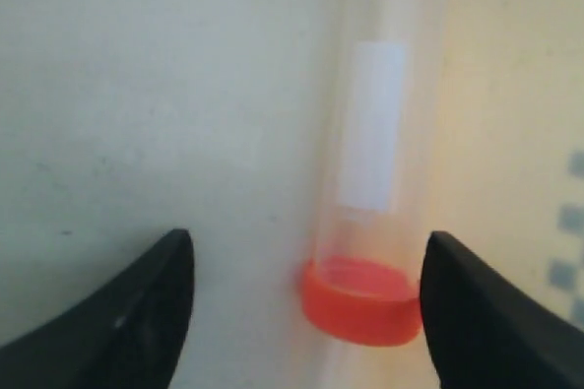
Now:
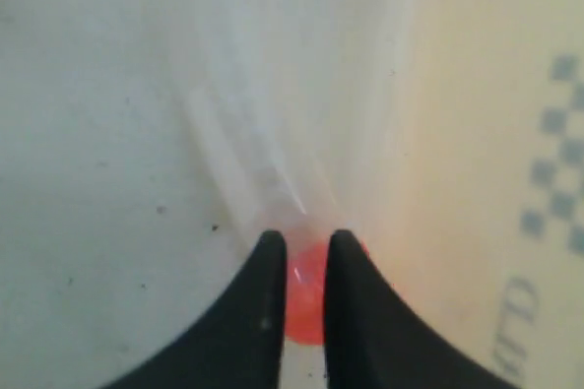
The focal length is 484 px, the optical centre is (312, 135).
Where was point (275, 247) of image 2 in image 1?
on the gripper
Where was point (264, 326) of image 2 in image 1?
on the gripper
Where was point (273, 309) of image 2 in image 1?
on the gripper
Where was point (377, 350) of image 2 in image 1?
on the gripper
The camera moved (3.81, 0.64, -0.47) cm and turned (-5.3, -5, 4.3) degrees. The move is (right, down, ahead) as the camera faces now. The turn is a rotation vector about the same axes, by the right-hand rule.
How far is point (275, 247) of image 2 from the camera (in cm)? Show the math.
In image 1: it moves with the camera, so can't triangulate
Depth ≈ 10.5 cm
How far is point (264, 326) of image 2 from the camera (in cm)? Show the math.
In image 1: it moves with the camera, so can't triangulate
Depth ≈ 7.6 cm
